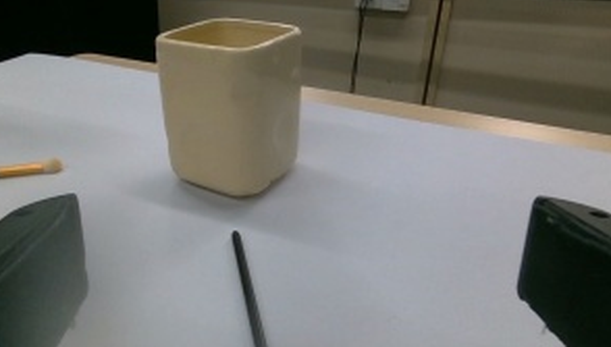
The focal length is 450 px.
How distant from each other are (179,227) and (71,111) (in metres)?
0.26

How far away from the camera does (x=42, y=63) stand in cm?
61.4

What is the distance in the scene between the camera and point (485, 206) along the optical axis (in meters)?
0.33

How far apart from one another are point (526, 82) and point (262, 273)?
1.41 metres

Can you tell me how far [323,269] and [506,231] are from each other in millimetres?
127

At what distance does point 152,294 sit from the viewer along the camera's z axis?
240 millimetres

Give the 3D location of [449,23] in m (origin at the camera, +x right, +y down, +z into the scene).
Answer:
(0.443, -0.464, 1.453)

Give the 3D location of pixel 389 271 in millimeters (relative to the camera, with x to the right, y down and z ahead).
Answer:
(48, 57, 267)

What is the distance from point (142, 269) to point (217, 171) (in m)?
0.09

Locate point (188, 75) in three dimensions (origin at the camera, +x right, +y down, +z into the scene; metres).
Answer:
(-0.077, -0.063, 0.288)

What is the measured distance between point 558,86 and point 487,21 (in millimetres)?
282

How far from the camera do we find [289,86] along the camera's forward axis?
0.32 m

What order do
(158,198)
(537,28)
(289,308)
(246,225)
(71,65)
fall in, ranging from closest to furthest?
(289,308), (246,225), (158,198), (71,65), (537,28)

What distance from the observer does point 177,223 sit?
29.9 cm

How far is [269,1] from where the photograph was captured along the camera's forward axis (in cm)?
159.4

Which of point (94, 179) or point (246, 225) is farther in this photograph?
point (94, 179)

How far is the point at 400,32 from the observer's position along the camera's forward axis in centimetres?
150.2

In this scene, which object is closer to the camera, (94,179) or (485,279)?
(485,279)

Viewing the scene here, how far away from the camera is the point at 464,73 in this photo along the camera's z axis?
1501 mm

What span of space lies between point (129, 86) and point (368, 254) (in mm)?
397

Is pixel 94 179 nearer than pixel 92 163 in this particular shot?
Yes

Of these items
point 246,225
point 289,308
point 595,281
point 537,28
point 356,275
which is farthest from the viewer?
point 537,28

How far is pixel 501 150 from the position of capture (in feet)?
1.36
